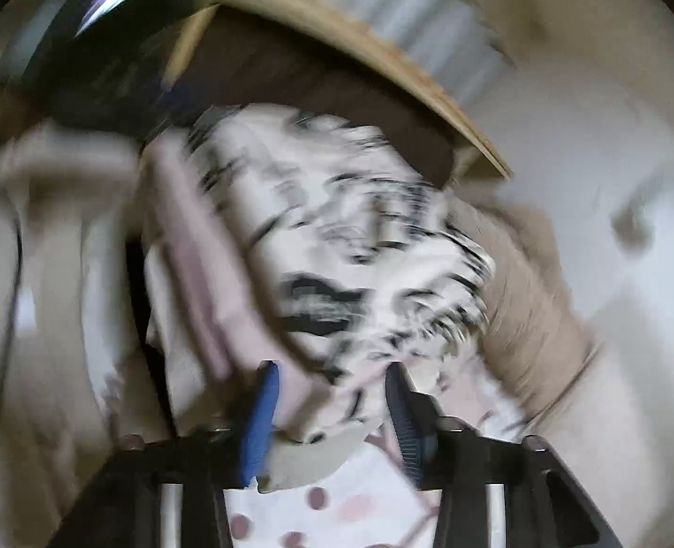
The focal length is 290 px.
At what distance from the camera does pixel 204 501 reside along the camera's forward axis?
0.144ft

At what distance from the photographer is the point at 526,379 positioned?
0.424 m

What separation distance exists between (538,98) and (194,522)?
1.224 m

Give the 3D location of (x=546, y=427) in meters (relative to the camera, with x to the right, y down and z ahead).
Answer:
(0.411, 0.290, 0.396)

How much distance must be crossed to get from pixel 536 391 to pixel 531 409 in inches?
1.52

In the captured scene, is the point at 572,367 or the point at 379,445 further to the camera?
the point at 572,367

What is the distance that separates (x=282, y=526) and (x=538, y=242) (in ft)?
2.464

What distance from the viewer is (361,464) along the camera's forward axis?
0.311 metres

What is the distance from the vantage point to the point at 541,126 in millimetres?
728

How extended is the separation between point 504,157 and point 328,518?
1110mm

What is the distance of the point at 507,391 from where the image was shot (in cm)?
43.3

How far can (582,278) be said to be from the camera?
2.214 feet

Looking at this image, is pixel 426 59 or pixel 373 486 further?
pixel 426 59

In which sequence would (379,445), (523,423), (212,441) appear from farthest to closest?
(523,423), (379,445), (212,441)

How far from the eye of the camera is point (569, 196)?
69.2 centimetres

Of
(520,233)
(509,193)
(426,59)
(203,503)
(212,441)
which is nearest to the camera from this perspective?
(203,503)

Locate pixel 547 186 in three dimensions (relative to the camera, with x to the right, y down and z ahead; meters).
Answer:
(0.697, -0.306, 0.750)

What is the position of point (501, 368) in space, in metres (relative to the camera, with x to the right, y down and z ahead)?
(0.291, 0.162, 0.432)

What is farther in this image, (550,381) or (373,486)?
(550,381)

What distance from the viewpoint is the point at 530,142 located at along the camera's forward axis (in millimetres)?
772

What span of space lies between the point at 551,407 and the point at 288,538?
1.746ft

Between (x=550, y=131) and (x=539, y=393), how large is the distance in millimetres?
850

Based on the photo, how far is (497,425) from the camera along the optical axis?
1.478 feet
